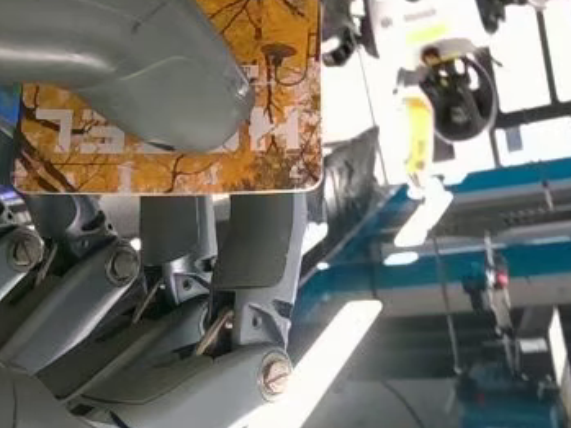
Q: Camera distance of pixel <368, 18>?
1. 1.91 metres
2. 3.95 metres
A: 1. 1.91 metres
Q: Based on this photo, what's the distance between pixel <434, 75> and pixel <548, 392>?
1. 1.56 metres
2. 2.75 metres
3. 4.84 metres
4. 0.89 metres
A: 4. 0.89 metres
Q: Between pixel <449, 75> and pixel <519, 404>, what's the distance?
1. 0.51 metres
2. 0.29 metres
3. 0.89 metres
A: 3. 0.89 metres
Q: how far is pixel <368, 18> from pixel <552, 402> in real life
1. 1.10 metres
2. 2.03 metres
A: 1. 1.10 metres
